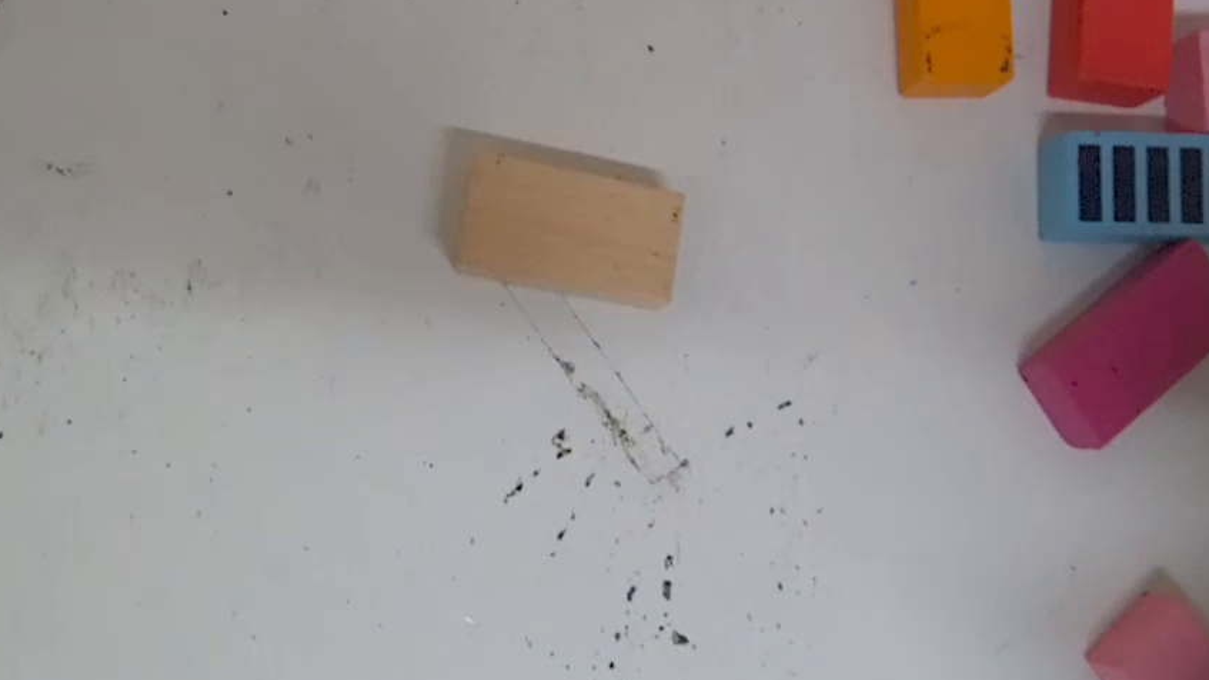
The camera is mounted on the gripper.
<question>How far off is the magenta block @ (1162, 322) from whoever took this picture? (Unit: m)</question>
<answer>Depth: 0.274 meters.</answer>
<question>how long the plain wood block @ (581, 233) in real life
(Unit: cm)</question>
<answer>I'd guess 5.8 centimeters.</answer>
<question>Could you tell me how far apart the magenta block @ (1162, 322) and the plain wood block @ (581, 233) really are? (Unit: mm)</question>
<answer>It comes to 170 millimeters.</answer>
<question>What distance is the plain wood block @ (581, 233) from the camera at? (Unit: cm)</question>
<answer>25.6 centimeters or so.</answer>
